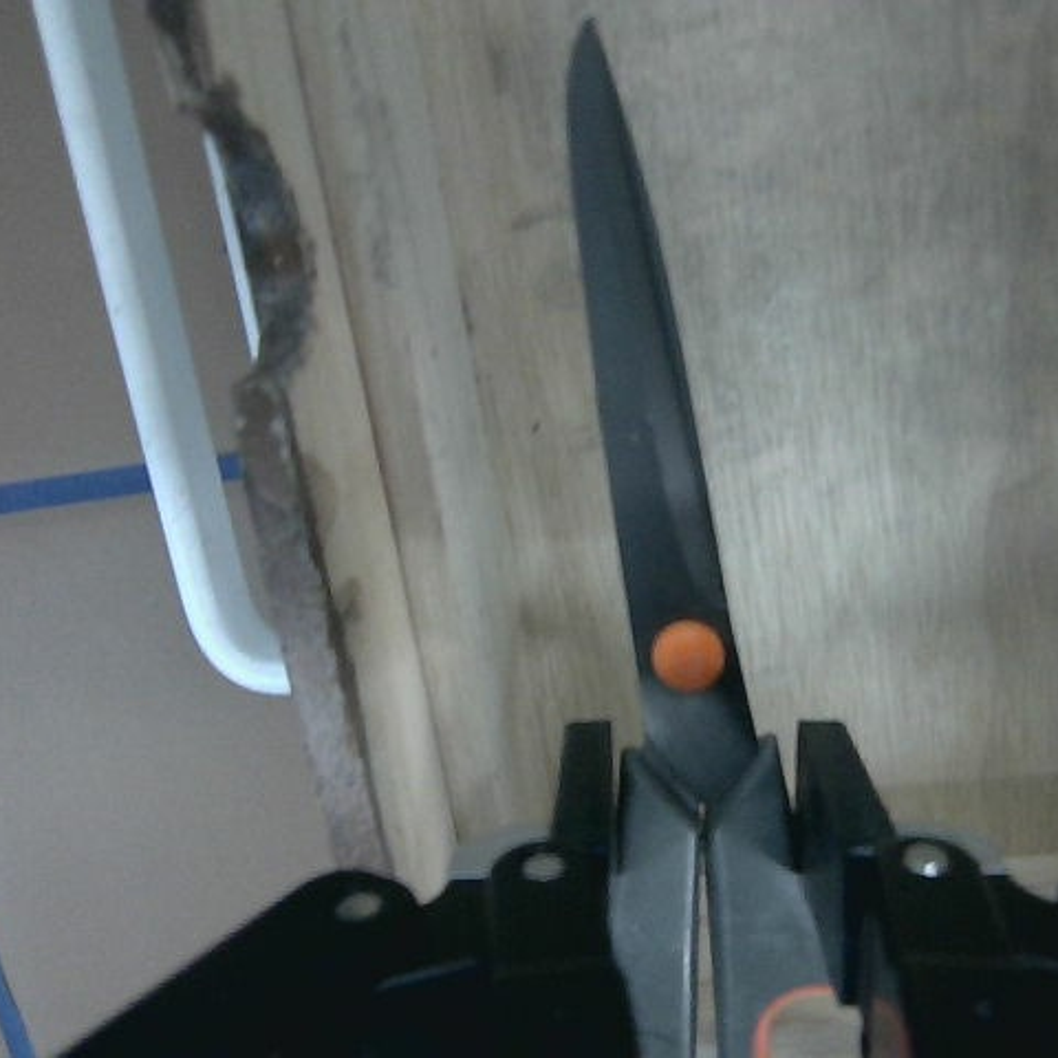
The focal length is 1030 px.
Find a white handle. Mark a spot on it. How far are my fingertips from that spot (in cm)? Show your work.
Where the fingertips would meet: at (709, 776), depth ≈ 15.9 cm
White handle: at (232, 633), depth ≈ 20.0 cm
Ahead = object depth - fingertip depth = 20.0 - 15.9 = 4.1 cm
Right of the fingertips ≈ -9.0 cm
Down from the fingertips ≈ -1.8 cm
Total distance = √(ahead² + right² + down²) = √(4.1² + (-9.0)² + (-1.8)²) = 10.1 cm
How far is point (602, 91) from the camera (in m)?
0.131
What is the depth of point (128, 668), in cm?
34.5
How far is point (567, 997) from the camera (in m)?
0.080
